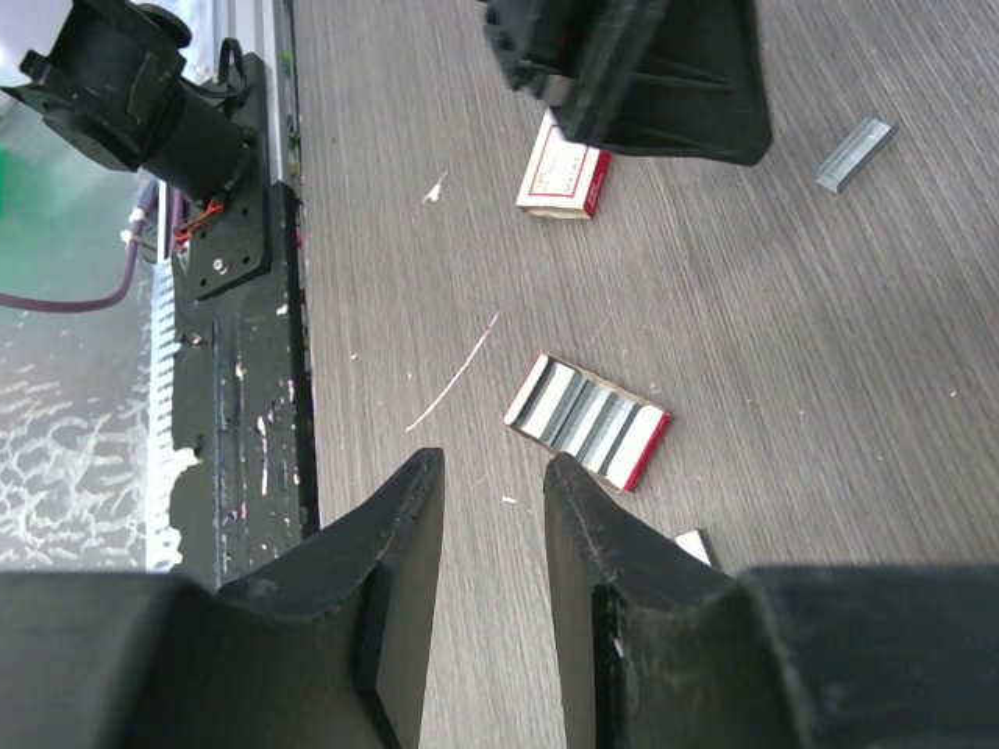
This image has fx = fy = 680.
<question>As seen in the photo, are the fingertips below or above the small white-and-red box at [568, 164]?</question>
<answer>In the photo, the fingertips are below the small white-and-red box at [568, 164].</answer>
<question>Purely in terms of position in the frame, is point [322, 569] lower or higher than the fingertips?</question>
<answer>Point [322, 569] is lower in the frame.</answer>
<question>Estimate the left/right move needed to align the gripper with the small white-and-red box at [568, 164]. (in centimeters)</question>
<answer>Approximately 3.7 cm right.</answer>
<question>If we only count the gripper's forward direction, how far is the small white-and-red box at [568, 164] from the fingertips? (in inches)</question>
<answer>Approximately 8.9 in.</answer>
